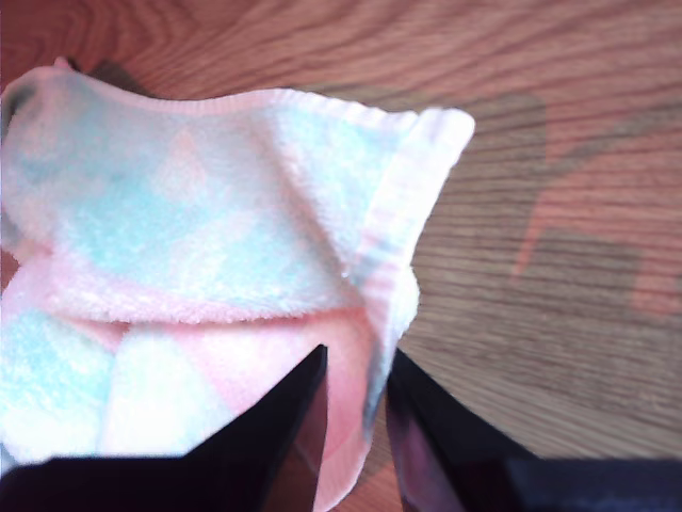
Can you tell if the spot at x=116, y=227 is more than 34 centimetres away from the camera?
No.
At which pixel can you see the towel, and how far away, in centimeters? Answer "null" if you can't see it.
x=192, y=214, 17.2 centimetres
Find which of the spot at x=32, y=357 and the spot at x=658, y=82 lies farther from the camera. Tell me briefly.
Farther: the spot at x=32, y=357
